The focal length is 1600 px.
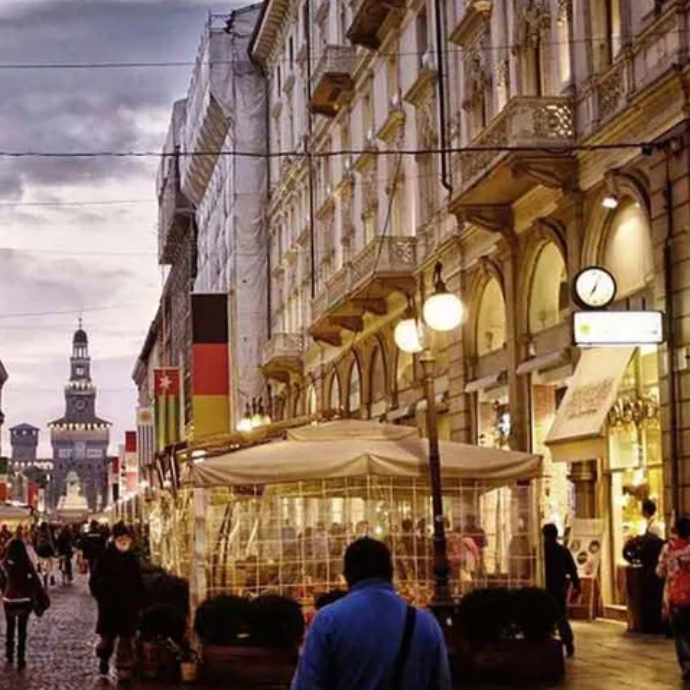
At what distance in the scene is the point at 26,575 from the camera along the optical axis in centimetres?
2041

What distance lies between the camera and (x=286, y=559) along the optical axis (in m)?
20.2

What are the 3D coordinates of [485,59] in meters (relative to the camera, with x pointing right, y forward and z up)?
(2.82, 32.23, 5.71)

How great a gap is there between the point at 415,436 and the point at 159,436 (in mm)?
38640

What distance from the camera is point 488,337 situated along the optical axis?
33.6m

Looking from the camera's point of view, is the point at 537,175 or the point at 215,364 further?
the point at 215,364

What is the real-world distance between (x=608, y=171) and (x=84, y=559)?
31574 mm

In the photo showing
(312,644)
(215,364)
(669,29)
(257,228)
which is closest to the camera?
(312,644)

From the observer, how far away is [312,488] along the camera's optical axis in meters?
20.6

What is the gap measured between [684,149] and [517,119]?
4.80 meters

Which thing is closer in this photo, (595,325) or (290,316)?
(595,325)

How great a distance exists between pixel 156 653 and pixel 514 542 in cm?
489

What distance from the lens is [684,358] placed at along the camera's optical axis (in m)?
22.6

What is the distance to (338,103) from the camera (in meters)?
47.2

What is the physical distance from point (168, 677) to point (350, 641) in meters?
12.8

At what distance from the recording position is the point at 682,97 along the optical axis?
74.3 ft

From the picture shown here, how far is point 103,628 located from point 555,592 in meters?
6.34

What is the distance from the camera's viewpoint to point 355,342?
151ft

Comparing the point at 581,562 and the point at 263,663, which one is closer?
the point at 263,663

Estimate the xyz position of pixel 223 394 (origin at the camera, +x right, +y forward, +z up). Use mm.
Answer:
(-3869, 50770, -1580)

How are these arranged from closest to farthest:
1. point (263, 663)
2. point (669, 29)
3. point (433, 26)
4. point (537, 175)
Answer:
point (263, 663), point (669, 29), point (537, 175), point (433, 26)

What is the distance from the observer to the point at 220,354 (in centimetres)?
5012

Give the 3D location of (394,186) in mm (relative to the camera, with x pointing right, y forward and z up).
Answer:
(1250, 40311, 3969)
